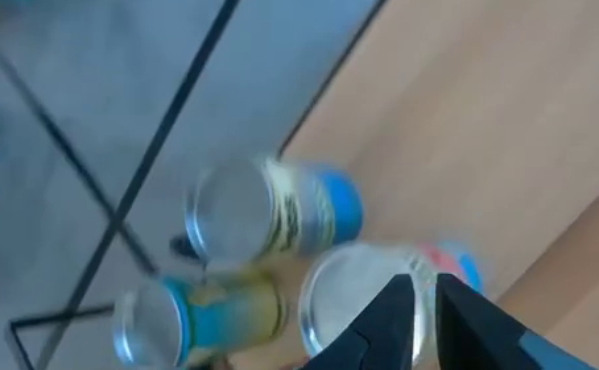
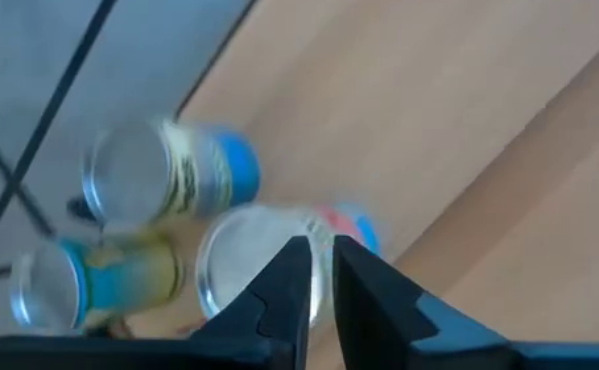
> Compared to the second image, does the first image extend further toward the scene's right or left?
Left
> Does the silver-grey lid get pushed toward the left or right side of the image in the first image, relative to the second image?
Right
